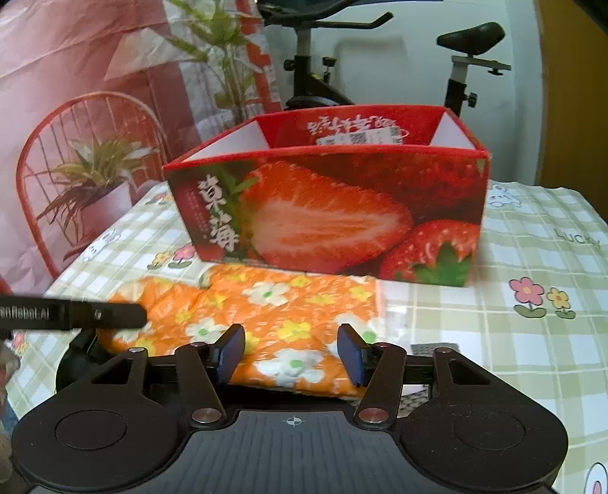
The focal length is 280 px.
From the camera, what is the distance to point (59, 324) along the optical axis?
0.104m

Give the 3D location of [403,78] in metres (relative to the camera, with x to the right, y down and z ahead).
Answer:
(0.489, -0.806, 0.960)

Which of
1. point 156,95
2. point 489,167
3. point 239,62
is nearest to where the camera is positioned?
point 489,167

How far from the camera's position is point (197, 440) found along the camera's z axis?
4.8 cm

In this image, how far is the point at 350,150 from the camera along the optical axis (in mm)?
194

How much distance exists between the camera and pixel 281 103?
3.163 ft

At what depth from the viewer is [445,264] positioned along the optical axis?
22.4 centimetres

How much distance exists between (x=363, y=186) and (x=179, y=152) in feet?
2.190

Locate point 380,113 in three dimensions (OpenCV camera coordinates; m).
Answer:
(0.130, -0.219, 0.353)

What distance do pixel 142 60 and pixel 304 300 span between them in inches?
29.00

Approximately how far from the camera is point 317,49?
107.1 cm

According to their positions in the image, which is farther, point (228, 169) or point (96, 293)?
point (96, 293)

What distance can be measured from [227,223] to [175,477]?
0.268 meters

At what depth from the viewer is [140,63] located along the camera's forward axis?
0.505 meters

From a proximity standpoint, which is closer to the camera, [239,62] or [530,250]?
[530,250]

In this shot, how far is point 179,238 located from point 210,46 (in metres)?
0.672

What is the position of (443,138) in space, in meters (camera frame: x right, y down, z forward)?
(0.189, -0.157, 0.289)

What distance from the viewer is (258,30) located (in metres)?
0.750

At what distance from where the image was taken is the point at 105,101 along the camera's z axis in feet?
1.566

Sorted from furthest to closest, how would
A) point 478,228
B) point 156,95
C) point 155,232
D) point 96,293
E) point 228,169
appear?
point 156,95, point 155,232, point 96,293, point 228,169, point 478,228

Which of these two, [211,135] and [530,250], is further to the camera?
[211,135]

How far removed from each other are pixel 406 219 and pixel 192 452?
215 millimetres

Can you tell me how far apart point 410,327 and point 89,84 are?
0.759 m
